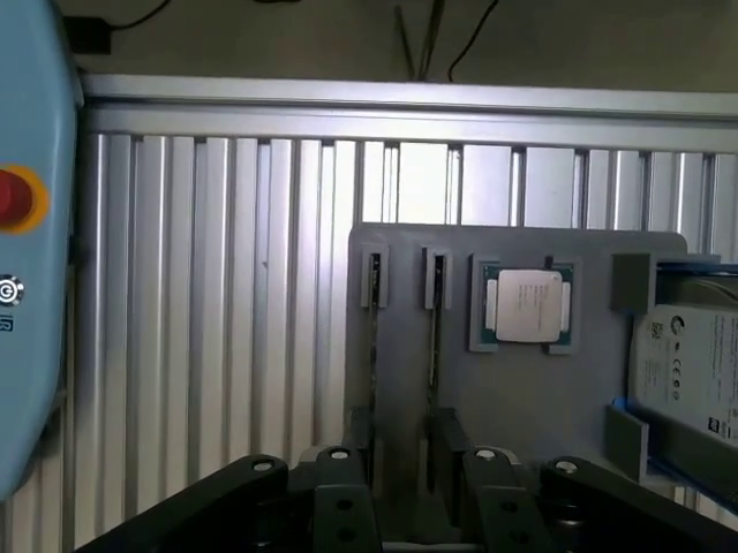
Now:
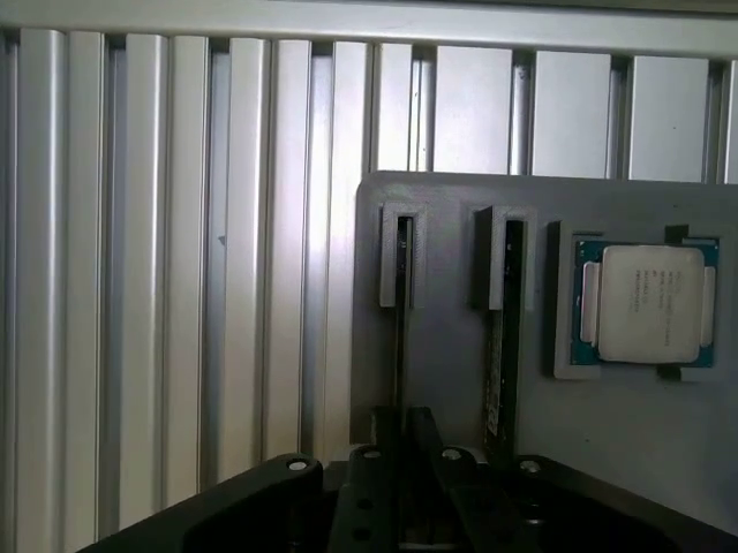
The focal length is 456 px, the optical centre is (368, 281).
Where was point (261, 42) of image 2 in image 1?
[289, 141]
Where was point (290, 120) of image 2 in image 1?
[307, 189]
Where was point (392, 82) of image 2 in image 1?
[372, 165]
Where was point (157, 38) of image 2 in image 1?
[225, 140]
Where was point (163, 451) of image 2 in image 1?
[227, 397]
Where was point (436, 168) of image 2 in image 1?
[399, 219]
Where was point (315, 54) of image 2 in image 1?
[323, 148]
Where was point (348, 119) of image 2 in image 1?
[344, 188]
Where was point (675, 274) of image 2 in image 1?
[543, 287]
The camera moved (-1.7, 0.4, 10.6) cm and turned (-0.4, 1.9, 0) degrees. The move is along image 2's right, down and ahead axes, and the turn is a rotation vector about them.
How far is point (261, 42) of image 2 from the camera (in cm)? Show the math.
In image 1: (289, 141)
Lens distortion: small
Without the rotation = (289, 141) rotated by (0.4, -1.9, 0) degrees = (273, 137)
Shift in y = 137 - 42 = 95 px
Pixels from centre = 137 - 281 = -144 px
Depth = (focal length * move down - pixels from centre * move ahead) / shift = (456 * 0.4 - (-144) * 10.6) / 95 = (182.4 - (-1526.4)) / 95 = 1708.8 / 95 = 18.0 cm
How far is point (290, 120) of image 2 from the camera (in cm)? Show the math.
In image 1: (307, 189)
Lens distortion: small
Without the rotation = (307, 189) rotated by (0.4, -1.9, 0) degrees = (291, 185)
Shift in y = 185 - 120 = 65 px
Pixels from centre = 185 - 281 = -96 px
Depth = (focal length * move down - pixels from centre * move ahead) / shift = (456 * 0.4 - (-96) * 10.6) / 65 = (182.4 - (-1017.6)) / 65 = 1200 / 65 = 18.5 cm
